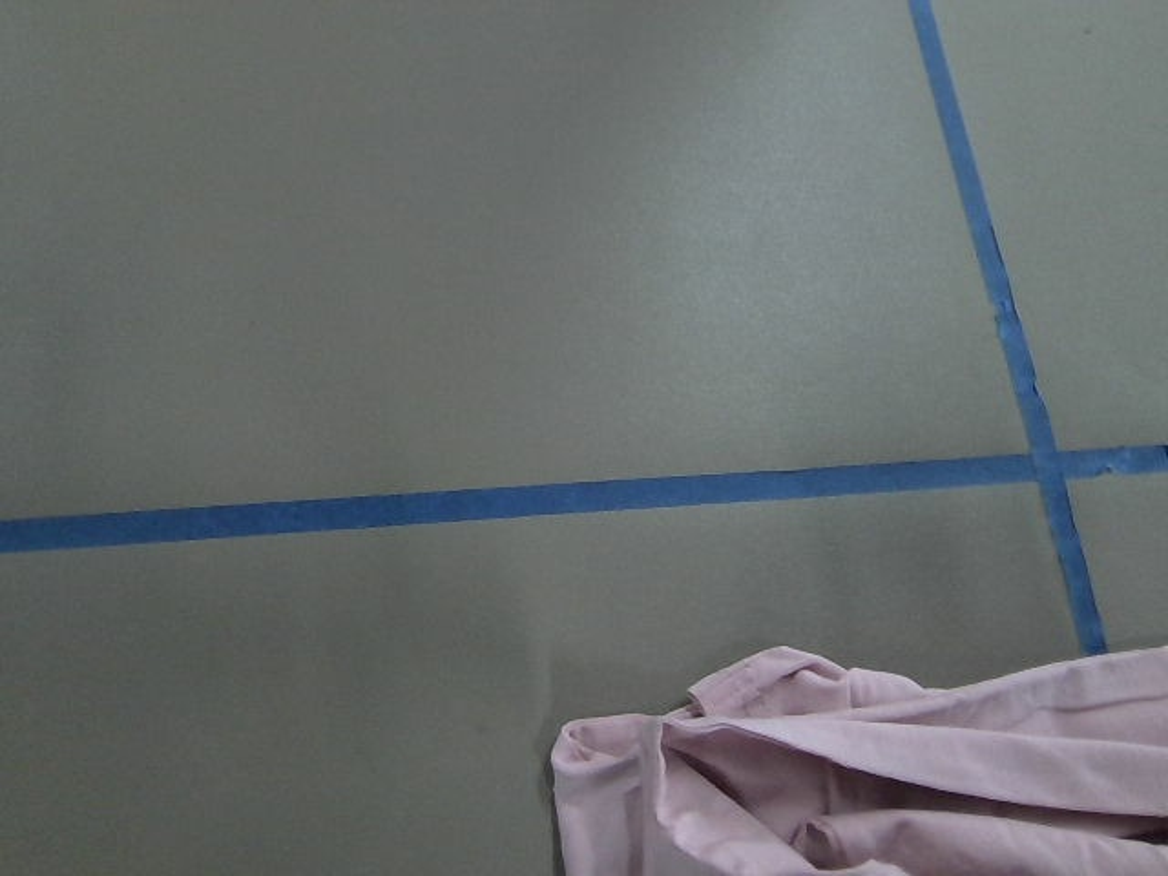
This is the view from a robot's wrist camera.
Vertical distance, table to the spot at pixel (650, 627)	0 cm
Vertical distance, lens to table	26 cm
